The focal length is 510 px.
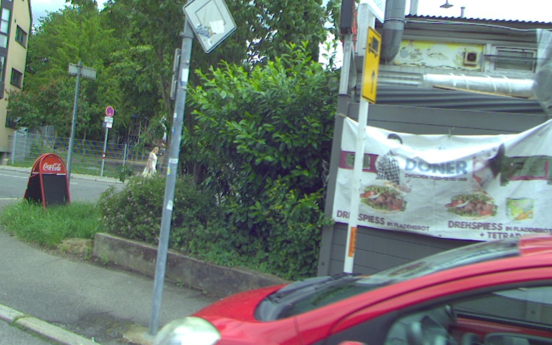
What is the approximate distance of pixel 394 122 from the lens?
490cm

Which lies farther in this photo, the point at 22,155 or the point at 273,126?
the point at 22,155

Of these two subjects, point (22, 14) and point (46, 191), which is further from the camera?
point (22, 14)

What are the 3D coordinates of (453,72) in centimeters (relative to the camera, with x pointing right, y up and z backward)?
(225, 124, -671)

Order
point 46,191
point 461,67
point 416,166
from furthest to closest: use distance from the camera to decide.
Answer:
1. point 46,191
2. point 461,67
3. point 416,166

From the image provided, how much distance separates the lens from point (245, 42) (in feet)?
27.2

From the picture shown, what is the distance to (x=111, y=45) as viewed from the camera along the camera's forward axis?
37.0m

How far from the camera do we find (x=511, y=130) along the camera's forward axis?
4.49m

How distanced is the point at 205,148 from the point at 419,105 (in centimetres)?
285

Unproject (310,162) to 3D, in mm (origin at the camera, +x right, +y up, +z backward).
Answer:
(371, 103, -5699)

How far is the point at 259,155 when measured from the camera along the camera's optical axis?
217 inches

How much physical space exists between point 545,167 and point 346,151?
1.66 metres

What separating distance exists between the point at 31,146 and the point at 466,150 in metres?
25.7

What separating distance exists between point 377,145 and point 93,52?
107 ft

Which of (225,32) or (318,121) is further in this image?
(318,121)

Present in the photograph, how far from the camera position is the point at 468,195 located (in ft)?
14.9

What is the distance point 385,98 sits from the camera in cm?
594

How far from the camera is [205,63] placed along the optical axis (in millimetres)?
9413

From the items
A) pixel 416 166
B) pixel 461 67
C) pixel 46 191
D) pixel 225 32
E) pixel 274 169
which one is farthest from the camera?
pixel 46 191

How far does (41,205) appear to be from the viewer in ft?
27.0

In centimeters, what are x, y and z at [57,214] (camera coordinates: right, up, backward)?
(-337, -62, -761)

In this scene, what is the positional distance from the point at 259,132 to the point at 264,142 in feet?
0.64

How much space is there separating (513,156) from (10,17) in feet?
108
